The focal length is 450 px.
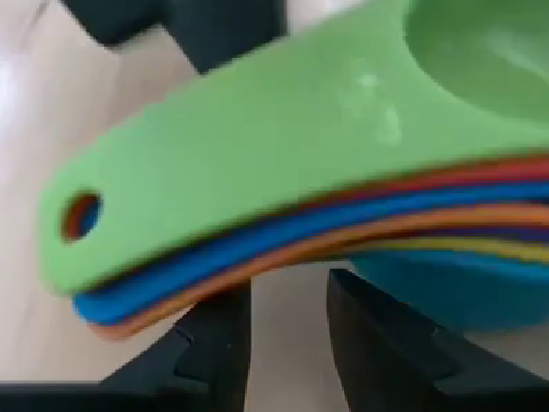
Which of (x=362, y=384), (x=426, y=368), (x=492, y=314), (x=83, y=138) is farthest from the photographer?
(x=83, y=138)

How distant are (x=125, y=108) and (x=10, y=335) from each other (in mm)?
96

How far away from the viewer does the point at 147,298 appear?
0.078m

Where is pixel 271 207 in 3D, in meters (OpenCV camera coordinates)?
(-0.001, 0.000, 0.074)

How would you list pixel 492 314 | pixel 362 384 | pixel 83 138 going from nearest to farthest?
pixel 362 384, pixel 492 314, pixel 83 138

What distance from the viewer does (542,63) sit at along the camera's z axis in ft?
0.327

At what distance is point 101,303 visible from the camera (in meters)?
0.079

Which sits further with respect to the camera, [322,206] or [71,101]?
[71,101]

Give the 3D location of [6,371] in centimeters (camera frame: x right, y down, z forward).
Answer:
(-8.0, 4.9, 12.8)

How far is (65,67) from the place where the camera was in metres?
0.199

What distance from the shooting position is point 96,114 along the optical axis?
18.2cm

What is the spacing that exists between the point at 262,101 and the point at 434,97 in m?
0.030

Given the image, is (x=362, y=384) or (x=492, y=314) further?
(x=492, y=314)

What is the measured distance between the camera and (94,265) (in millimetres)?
75

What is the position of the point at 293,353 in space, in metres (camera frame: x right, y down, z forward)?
(0.005, 0.042, 0.128)

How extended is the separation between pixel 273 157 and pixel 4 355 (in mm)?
111

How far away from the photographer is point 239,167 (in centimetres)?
7.7

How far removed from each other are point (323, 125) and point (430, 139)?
0.018 metres

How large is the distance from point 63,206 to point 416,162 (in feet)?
0.207

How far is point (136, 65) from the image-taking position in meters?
0.196

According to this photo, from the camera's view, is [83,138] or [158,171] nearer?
[158,171]

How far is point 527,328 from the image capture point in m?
0.128

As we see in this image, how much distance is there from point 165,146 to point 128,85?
4.85 inches
